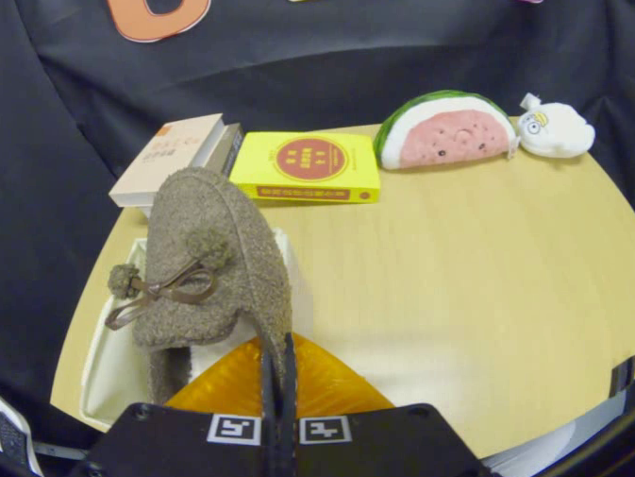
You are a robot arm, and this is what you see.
1. From the image, estimate how long the yellow book at x=297, y=166 really is. A rough figure will do. Reply in plain English.
I'd say 266 mm.
2. I need to know which of the yellow book at x=297, y=166 and the storage box at x=117, y=360 is farther from the camera. Reply in plain English.
I'd go with the yellow book.
3. Find the distance between the watermelon-slice plush at x=448, y=128 and the camera. A rough figure will do. Reply in plain English.
Depth: 499 mm.
4. What's the spatial distance between the watermelon-slice plush at x=448, y=128 and the yellow book at x=297, y=166? A rough figure will do. Reply in plain English.
roughly 298 mm
